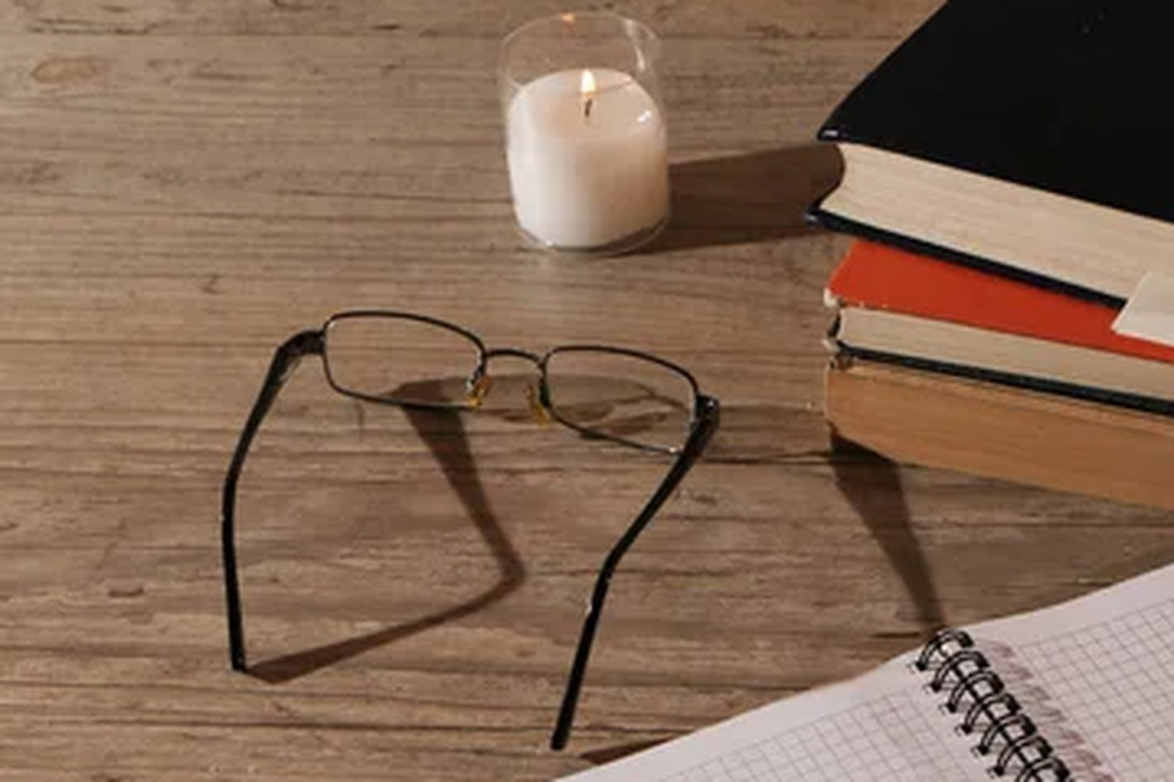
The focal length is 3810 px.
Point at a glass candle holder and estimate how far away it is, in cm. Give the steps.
Location: (583, 132)
Edge pixels: (570, 14), (600, 250)
Size in the image = √((600 - 570)² + (250 - 14)²) = 238 px
Physical size ≈ 7.3 cm
Depth = focal length × physical size / size in the image = 3810 × 7.3 / 238 = 116.9 cm
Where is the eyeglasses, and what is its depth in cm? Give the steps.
Location: (479, 384)
Edge pixels: (256, 404), (707, 430)
Size in the image = √((707 - 256)² + (430 - 404)²) = 452 px
Physical size ≈ 13.2 cm
Depth = focal length × physical size / size in the image = 3810 × 13.2 / 452 = 111.3 cm
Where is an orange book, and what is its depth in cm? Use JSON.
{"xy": [1106, 358], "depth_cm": 104.1}
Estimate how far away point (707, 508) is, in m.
1.065
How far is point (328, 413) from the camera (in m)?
1.107
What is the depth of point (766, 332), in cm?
114.0
